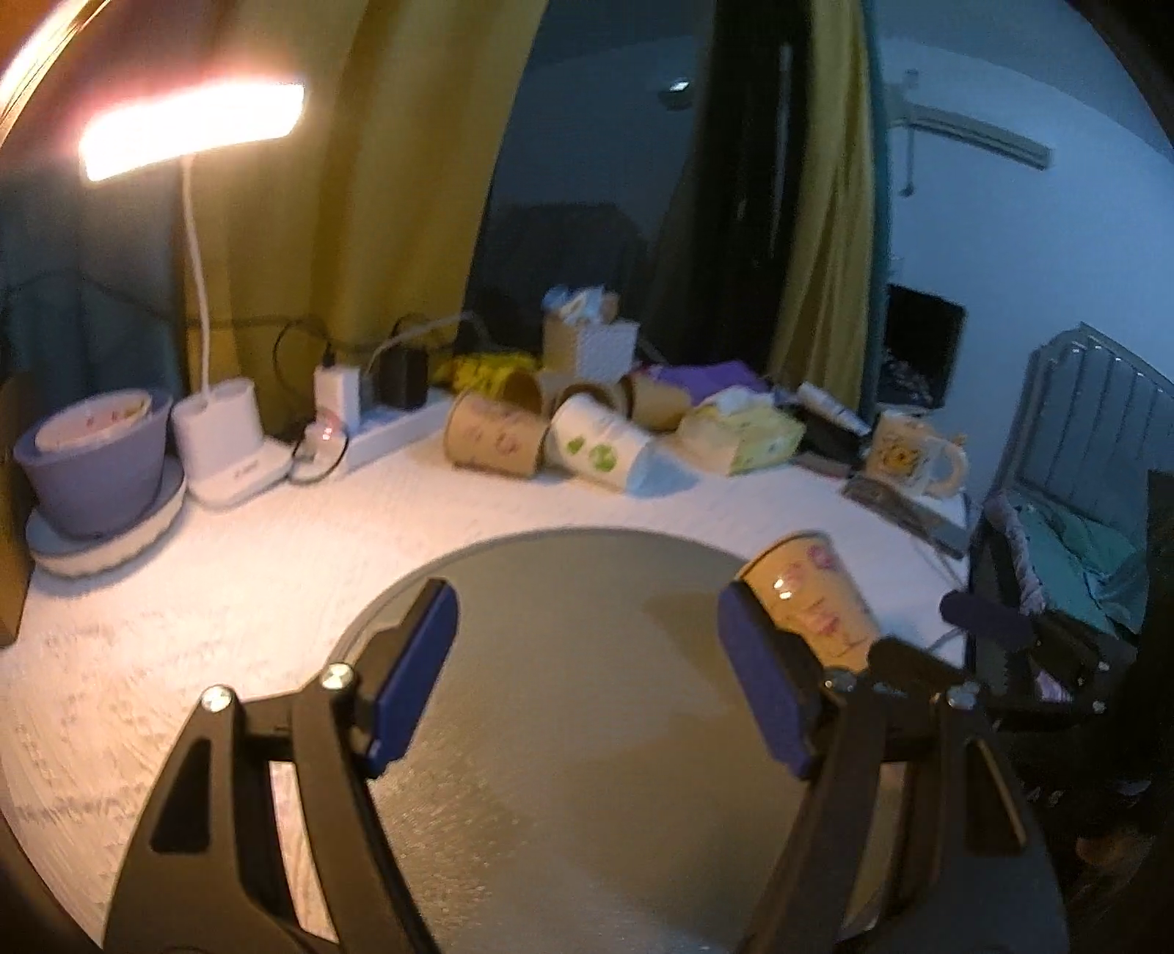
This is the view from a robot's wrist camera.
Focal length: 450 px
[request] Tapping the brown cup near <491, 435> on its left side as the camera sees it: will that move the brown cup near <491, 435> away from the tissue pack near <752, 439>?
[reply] no
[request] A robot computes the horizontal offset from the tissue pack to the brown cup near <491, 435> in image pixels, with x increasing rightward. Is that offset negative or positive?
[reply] negative
